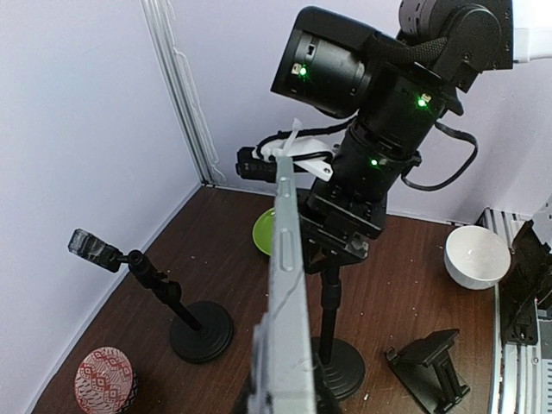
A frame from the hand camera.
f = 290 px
As far as I can tell, the spot at pixel <449, 261> is forty centimetres from the camera.
The distance between the lens and the spot at pixel <75, 389> is thirty-two centimetres.
The range from the camera to the spot at pixel <517, 207> is fifty centimetres.
The distance between the lens and the spot at pixel <129, 160> is fifty-seven centimetres.
